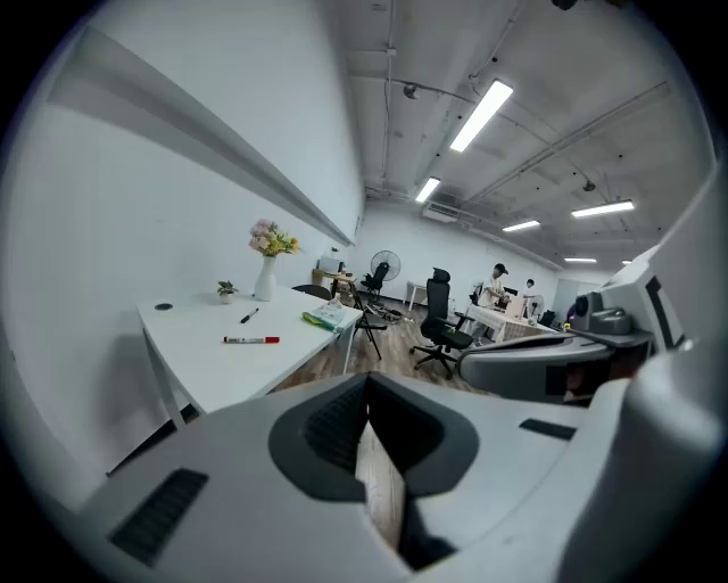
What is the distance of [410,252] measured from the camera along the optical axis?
5021 mm

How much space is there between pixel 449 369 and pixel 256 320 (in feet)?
6.502

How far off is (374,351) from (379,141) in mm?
3354

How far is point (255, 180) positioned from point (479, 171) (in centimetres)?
378.0

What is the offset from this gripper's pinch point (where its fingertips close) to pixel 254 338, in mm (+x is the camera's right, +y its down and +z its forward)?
(-295, 70, 288)

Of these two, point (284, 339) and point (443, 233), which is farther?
point (443, 233)

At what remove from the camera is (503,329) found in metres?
1.645

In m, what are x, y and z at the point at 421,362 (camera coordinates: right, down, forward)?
(0.652, 0.809, 1.827)

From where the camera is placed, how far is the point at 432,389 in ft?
0.246

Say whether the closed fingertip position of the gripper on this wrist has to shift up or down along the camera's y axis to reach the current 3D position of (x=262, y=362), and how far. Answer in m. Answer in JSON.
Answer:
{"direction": "down", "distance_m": 0.105}

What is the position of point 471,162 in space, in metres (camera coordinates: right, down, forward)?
(1.973, -2.385, 2.418)

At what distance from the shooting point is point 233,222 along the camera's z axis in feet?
2.651

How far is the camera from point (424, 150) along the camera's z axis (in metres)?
2.476

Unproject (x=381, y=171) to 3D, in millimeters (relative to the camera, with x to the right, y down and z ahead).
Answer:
(388, -2680, 3365)

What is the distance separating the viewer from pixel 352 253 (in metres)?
5.115

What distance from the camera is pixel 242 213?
856 millimetres

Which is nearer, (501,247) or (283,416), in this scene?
(283,416)

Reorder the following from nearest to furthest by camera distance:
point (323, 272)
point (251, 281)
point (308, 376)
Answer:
point (251, 281) → point (308, 376) → point (323, 272)

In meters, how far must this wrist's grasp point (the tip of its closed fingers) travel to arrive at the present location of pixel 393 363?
1.897

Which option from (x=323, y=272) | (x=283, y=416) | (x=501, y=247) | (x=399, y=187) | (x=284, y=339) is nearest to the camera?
(x=283, y=416)

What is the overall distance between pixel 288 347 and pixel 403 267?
16.172ft

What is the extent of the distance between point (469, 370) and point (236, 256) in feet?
3.944

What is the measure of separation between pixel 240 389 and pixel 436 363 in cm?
221.0

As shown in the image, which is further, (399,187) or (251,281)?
(399,187)

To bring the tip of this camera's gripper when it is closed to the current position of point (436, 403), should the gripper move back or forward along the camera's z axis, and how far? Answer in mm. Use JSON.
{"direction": "back", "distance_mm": 47}

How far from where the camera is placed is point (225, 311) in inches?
19.97

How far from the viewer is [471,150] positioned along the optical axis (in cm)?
212.9
